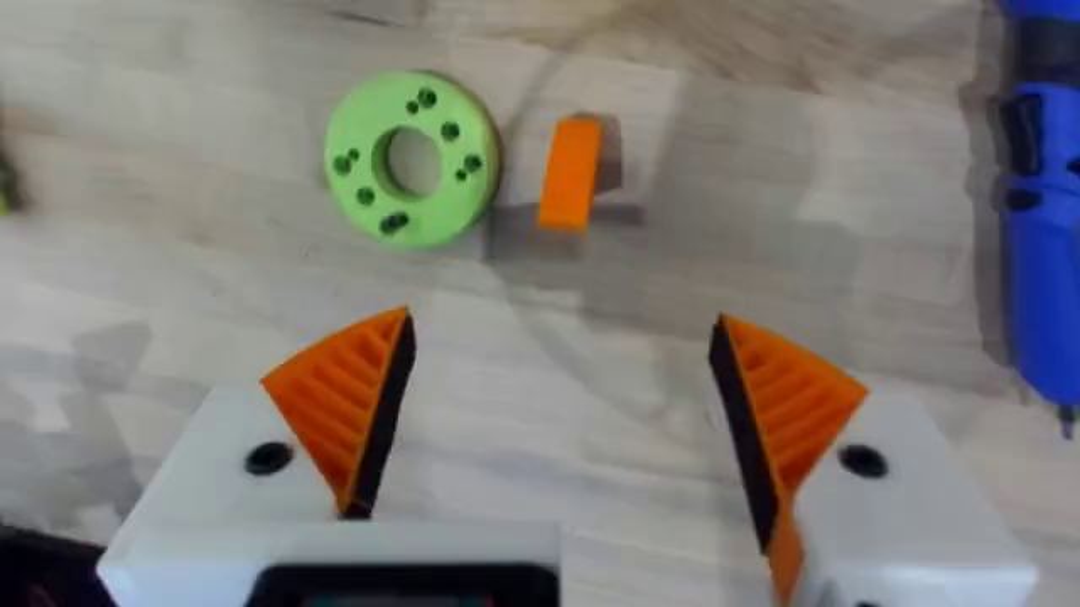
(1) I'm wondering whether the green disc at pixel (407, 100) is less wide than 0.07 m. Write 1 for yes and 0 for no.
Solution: 0
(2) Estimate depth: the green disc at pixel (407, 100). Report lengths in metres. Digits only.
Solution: 0.306
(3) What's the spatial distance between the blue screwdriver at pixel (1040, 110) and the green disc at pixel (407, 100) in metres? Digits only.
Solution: 0.285
